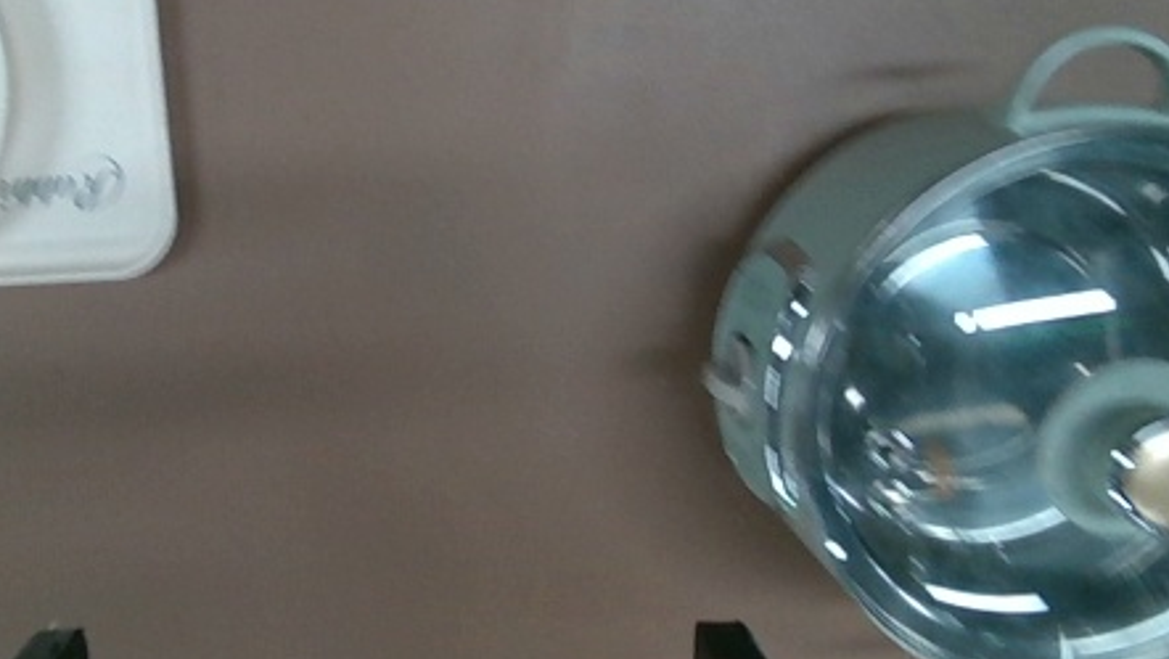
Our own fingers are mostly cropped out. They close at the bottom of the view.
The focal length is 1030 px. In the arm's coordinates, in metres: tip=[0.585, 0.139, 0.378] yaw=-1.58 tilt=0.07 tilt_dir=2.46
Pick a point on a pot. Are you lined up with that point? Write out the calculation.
Pot: at (1003, 371)
Spot straight below the gripper: (465, 262)
Error right in the image ~ 0.261 m
Error up in the image ~ -0.048 m
Image right, in the arm's axes = (cos(yaw), sin(yaw)) = (cos(-1.58), sin(-1.58)) = (-0.009, -1.000)
Image up, in the arm's axes = (-sin(yaw), cos(yaw)) = (1.000, -0.009)
Move = error right * image right + error up * image up = 0.261 * (-0.009, -1.000) + (-0.048) * (1.000, -0.009) = (-0.050, -0.261) m
Goal = tip + move = (0.585, 0.139) + (-0.050, -0.261) = (0.535, -0.122) m
Distance to move = sqrt((-0.050)**2 + (-0.261)**2) = 0.266 m
Lined up (within 0.02 m)? 0.266 >= 0.02, so no
